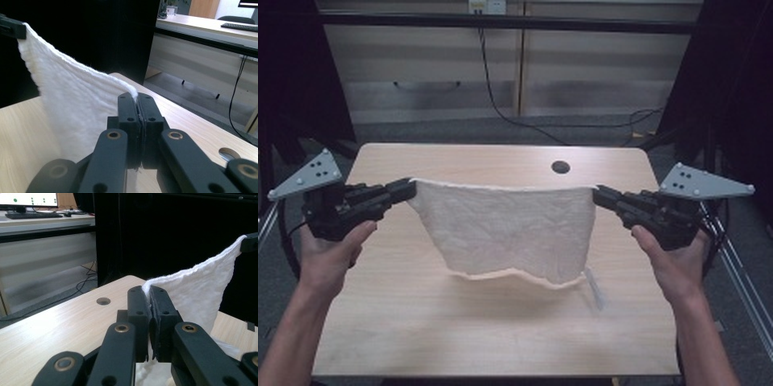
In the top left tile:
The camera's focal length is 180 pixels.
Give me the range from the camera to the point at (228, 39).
Around 131.2 centimetres.

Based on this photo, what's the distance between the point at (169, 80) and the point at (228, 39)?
Around 97.5 centimetres.

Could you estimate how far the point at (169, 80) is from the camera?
Around 223.9 centimetres.

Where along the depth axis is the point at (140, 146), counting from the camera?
Around 8.2 centimetres.

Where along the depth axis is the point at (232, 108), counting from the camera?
Around 176.5 centimetres.

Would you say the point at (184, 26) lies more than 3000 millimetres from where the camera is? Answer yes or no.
No.

